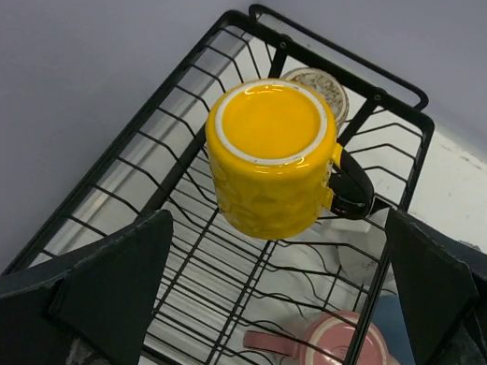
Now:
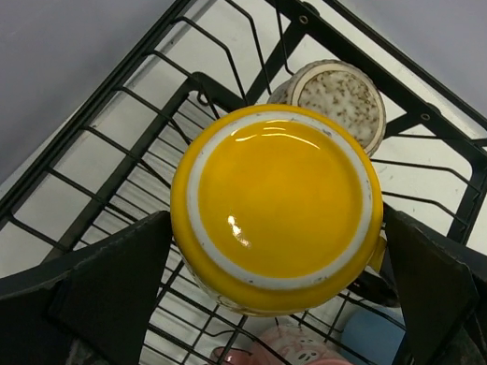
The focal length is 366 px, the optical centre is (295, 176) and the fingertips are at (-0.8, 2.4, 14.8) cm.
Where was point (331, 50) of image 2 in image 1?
[305, 63]
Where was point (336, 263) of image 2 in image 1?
[306, 150]
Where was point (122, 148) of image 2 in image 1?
[155, 181]
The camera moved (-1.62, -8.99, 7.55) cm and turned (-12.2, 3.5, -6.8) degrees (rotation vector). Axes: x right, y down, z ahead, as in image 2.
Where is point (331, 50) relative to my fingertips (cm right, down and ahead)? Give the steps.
In image 1: (305, 63)
Lens distortion: small
Corrected for the turn = (305, 63) rotated by (12.2, -3.5, 6.8) degrees = (302, -29)
Parallax in y = -29 - 50 = -79 px
Pixels from centre = -29 - 176 = -205 px
Depth = (focal length × move down - pixels from centre × move ahead) / parallax = (366 × (-8.99) - (-205) × 7.55) / (-79) = (-3290.34 - (-1547.75)) / (-79) = -1742.59 / (-79) = 22.1 cm
Right of the camera = (x - centre x) × depth / focal length = (331 - 295) × 22.1 / 366 = 2.2 cm
Down from the camera = (y - centre y) × depth / focal length = (50 - 176) × 22.1 / 366 = -7.6 cm
Offset = (right, down, depth) - fingertips = (2.2, -7.6, 22.1) - (-0.8, 2.4, 14.8) = (3.0, -10.0, 7.3) cm
If I closed now, would that point be between the fingertips? no
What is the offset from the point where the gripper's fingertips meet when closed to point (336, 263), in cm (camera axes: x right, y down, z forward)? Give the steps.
In image 1: (306, 150)
Lens distortion: small
Corrected for the turn = (306, 150) rotated by (12.2, -3.5, 6.8) degrees = (291, 70)
Parallax in y = 70 - 263 = -193 px
Pixels from centre = 70 - 176 = -106 px
Depth = (focal length × move down - pixels from centre × move ahead) / parallax = (366 × (-8.99) - (-106) × 7.55) / (-193) = (-3290.34 - (-800.3)) / (-193) = -2490.04 / (-193) = 12.9 cm
Right of the camera = (x - centre x) × depth / focal length = (336 - 295) × 12.9 / 366 = 1.4 cm
Down from the camera = (y - centre y) × depth / focal length = (263 - 176) × 12.9 / 366 = 3.1 cm
Offset = (right, down, depth) - fingertips = (1.4, 3.1, 12.9) - (-0.8, 2.4, 14.8) = (2.2, 0.7, -1.9) cm
If I closed now, would that point be between the fingertips? maybe
